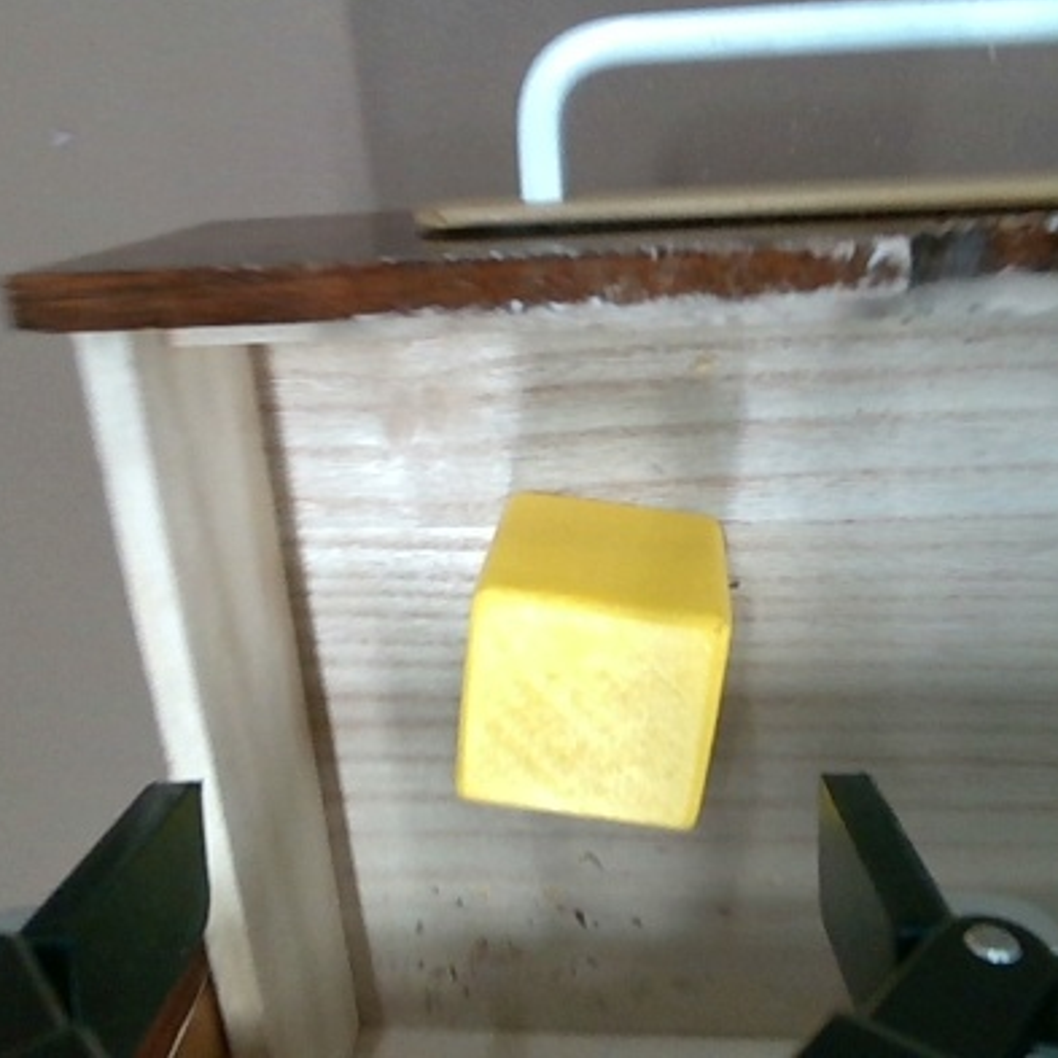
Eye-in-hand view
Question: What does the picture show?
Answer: It shows a yellow block inside what looks like a pale wooden drawer, with dark gripper fingers on either side.

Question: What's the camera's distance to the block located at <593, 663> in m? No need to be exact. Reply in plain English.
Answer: Approximately 0.21 metres.

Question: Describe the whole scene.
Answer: A yellow block sits on a pale wooden surface that looks like the inside of an open drawer, with a worn brown edge along the top. Two dark gripper fingers reach in from the lower left and lower right. Behind the wood are a plain grey-brown background and a pale bent tube.

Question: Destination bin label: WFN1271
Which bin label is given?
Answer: The destination bin label is WFN1271.

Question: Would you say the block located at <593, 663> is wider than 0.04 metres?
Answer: Yes

